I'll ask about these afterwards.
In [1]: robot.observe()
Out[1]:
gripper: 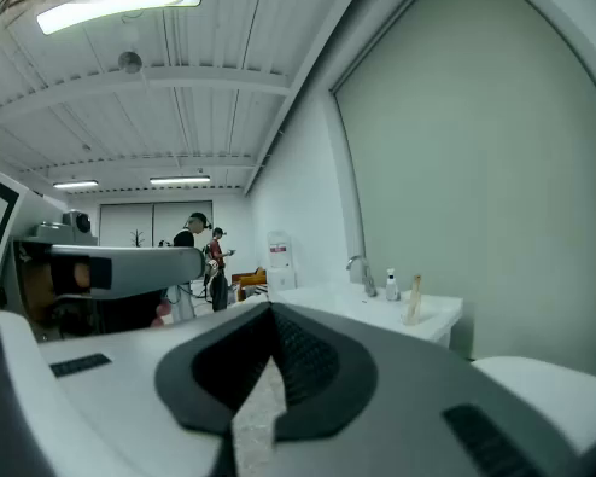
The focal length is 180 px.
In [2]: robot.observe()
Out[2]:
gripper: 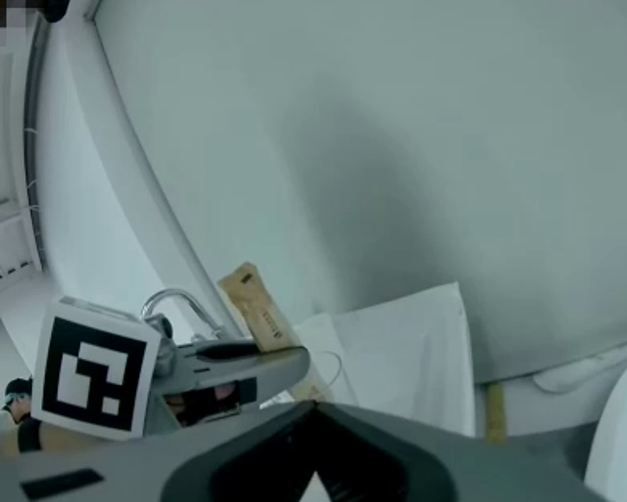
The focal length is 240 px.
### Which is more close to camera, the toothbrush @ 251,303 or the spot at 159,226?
The toothbrush @ 251,303

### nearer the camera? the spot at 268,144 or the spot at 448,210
The spot at 448,210

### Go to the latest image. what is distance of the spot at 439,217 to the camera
0.44 metres

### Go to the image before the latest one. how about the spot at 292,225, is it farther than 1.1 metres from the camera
Yes

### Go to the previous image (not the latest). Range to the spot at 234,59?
1.15 metres

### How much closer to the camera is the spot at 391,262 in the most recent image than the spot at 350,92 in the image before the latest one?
0.73 metres

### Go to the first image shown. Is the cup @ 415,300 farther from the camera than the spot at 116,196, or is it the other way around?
The spot at 116,196

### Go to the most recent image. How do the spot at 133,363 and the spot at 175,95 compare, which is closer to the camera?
The spot at 133,363

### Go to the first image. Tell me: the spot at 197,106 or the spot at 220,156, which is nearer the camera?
The spot at 197,106

